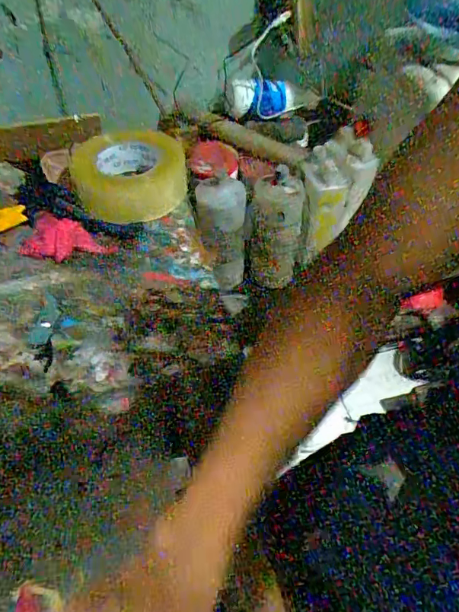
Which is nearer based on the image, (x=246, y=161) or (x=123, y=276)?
(x=123, y=276)

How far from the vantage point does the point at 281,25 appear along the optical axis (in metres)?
0.85

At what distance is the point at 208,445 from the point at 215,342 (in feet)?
0.33

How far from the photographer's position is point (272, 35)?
0.86 m

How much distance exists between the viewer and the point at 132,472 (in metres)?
0.38

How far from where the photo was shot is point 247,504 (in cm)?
36.5

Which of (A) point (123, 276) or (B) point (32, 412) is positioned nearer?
(B) point (32, 412)

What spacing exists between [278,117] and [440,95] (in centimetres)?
32.1

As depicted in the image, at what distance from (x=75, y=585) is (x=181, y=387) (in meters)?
0.17

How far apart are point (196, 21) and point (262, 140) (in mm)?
246

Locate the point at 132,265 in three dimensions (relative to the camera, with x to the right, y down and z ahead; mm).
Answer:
(-109, -46, 519)

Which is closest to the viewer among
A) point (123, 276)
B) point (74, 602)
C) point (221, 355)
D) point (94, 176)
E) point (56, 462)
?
point (74, 602)

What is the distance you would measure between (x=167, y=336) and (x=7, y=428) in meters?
0.16

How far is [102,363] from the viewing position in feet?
1.45

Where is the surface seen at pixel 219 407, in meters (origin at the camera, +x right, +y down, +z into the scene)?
(-0.009, 0.089, 0.413)

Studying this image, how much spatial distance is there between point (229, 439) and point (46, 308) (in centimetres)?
23.3

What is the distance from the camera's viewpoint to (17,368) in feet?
1.43

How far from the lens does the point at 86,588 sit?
329 millimetres

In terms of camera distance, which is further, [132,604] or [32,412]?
[32,412]

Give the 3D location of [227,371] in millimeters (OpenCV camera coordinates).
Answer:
(-2, 60, 436)

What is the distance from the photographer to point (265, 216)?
75.4 centimetres

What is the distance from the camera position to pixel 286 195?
0.75 metres

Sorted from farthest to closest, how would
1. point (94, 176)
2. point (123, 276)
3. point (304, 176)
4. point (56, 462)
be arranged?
point (304, 176), point (94, 176), point (123, 276), point (56, 462)
